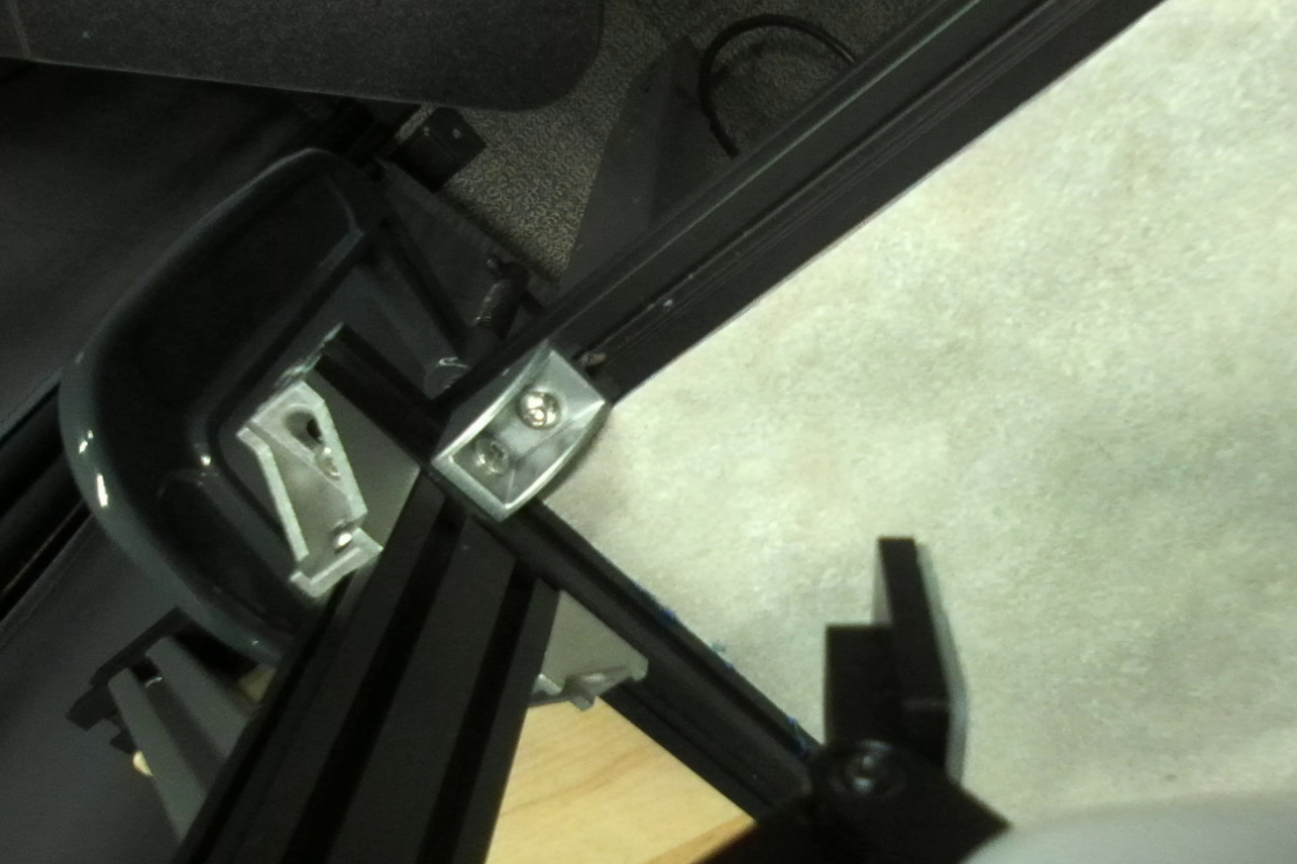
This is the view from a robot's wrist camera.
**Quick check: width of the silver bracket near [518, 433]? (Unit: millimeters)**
It's about 20 millimetres across.

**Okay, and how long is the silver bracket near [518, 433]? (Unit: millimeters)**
Roughly 34 millimetres at its longest.

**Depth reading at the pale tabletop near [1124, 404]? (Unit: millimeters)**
Depth: 231 millimetres.

